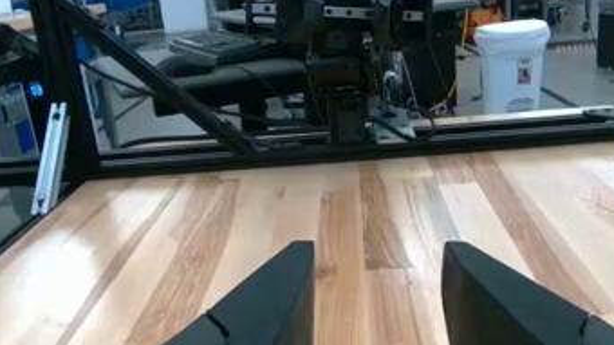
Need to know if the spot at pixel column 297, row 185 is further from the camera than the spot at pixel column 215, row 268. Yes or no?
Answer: Yes.
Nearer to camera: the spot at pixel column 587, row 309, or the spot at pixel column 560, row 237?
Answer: The spot at pixel column 587, row 309.
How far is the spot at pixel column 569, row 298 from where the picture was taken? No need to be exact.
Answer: About 39 cm.
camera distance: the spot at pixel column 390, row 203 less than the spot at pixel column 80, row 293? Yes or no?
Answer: No.
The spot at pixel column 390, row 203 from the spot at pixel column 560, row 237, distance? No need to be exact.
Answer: About 16 cm.
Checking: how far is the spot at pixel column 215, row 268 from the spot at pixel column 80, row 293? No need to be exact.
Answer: About 11 cm.
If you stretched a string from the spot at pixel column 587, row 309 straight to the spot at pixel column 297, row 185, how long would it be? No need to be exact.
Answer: About 34 cm.
